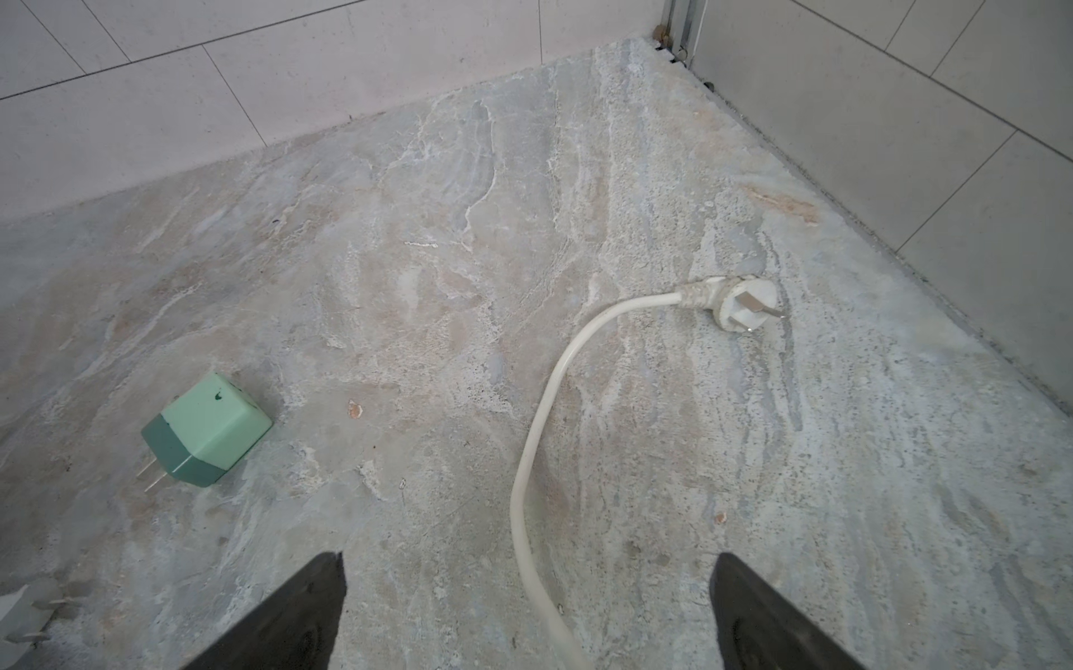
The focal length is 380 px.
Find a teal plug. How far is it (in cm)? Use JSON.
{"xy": [207, 429], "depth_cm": 19.9}
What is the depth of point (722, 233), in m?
0.260
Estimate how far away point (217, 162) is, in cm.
36.8
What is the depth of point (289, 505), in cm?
20.2
